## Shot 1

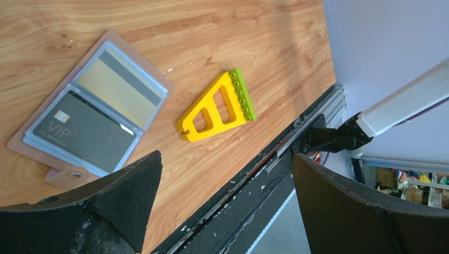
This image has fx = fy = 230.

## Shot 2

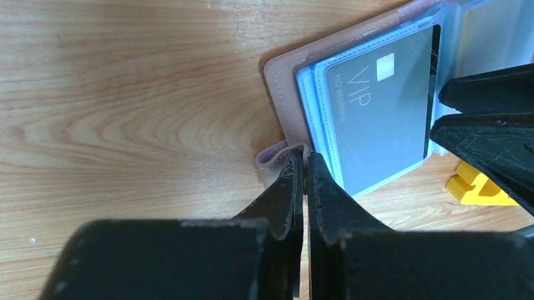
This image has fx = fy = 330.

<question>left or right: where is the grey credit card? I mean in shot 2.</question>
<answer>right</answer>
